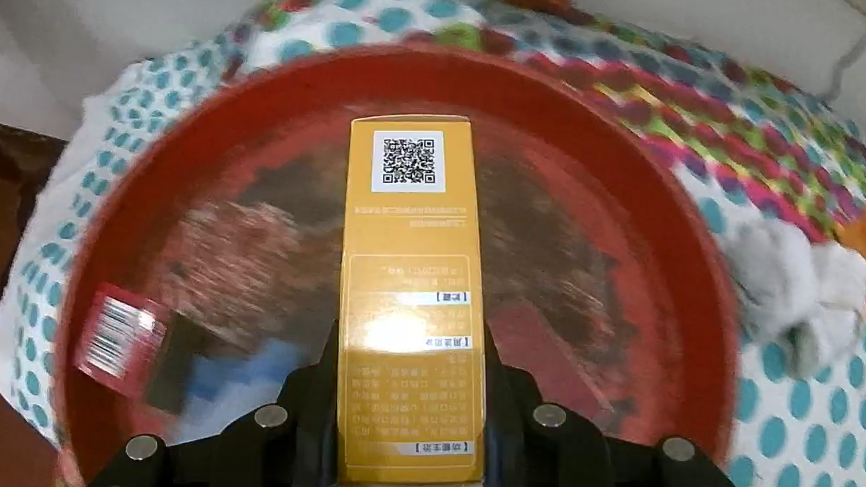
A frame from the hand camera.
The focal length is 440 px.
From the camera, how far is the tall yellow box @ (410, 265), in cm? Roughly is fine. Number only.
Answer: 9
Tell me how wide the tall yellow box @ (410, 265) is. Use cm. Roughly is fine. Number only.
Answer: 3
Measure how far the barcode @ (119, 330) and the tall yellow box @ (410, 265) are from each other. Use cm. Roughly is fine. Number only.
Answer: 14
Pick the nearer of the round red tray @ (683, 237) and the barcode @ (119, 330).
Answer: barcode
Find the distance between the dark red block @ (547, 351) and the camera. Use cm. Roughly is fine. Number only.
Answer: 16
